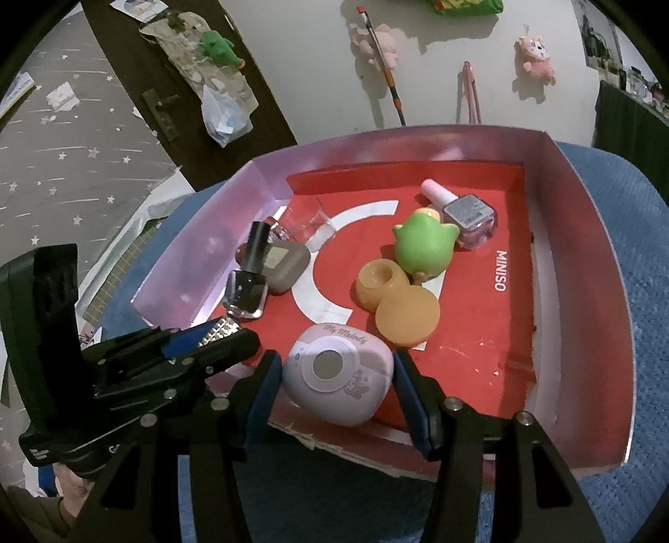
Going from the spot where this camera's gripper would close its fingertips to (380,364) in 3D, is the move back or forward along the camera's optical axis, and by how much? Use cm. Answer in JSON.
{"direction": "back", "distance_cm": 2.5}

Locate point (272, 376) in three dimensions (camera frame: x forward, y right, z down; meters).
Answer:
(0.103, -0.027, 0.037)

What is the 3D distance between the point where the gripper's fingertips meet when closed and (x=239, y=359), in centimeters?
5.9

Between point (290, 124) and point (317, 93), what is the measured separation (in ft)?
0.925

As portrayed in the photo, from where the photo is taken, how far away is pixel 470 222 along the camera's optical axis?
15.2cm

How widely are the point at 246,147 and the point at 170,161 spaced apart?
46.8cm

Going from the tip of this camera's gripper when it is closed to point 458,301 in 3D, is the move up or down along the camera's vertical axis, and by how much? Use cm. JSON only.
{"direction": "up", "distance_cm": 2.9}

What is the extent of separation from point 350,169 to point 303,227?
83mm

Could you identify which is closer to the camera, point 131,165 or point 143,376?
point 143,376

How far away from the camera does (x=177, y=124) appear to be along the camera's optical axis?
0.699m

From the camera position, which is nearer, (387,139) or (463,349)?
(463,349)

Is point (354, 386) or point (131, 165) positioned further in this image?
point (131, 165)

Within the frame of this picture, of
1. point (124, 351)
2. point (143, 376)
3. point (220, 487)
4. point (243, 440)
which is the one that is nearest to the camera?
point (220, 487)

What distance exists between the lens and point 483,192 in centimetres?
18.6

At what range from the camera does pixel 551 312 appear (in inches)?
4.52

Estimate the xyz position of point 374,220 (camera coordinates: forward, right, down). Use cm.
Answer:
(22.3, 3.5, -6.2)

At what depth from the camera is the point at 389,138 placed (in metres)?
0.194

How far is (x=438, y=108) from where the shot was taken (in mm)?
964

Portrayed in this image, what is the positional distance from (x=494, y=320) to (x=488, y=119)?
52.99 inches

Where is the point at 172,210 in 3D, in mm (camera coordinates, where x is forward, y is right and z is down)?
(711, -551, -271)

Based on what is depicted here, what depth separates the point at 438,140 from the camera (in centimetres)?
17.7

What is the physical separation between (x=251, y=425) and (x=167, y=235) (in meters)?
0.520

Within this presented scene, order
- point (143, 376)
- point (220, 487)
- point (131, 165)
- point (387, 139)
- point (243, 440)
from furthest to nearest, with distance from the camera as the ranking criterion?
point (131, 165), point (387, 139), point (143, 376), point (243, 440), point (220, 487)

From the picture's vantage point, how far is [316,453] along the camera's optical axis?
0.125m

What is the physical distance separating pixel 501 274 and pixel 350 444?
138 millimetres

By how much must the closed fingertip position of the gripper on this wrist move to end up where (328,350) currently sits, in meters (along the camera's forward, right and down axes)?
(-0.018, -0.004, -0.010)

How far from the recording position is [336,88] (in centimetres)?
104.7
